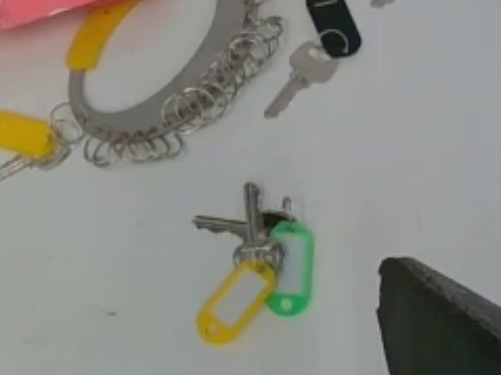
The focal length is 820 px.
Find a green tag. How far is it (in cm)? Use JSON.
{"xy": [292, 294], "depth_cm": 41.0}
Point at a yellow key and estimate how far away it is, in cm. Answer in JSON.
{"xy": [235, 302], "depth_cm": 41.0}
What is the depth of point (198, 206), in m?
0.434
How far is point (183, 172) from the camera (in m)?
0.442
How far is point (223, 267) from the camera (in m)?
0.420
